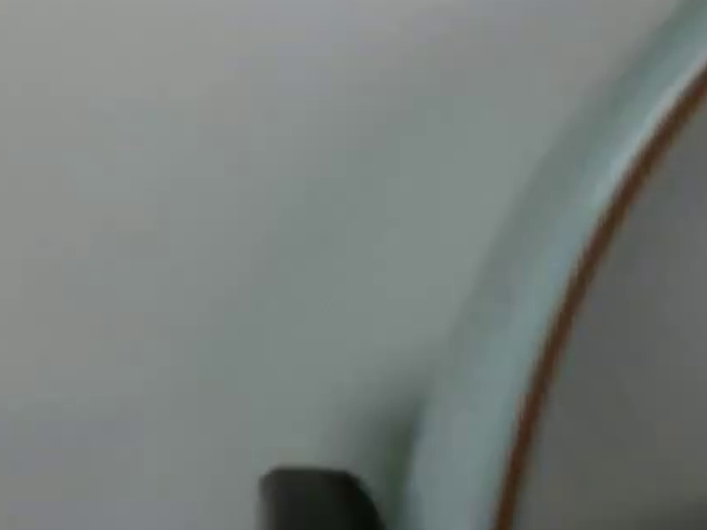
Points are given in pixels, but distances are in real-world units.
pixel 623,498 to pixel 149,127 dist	5.0 centimeters.
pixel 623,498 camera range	13.0 centimeters.
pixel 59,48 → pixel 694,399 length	6.0 centimeters.
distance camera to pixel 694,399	13.1 centimeters.
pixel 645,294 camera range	12.8 centimeters.
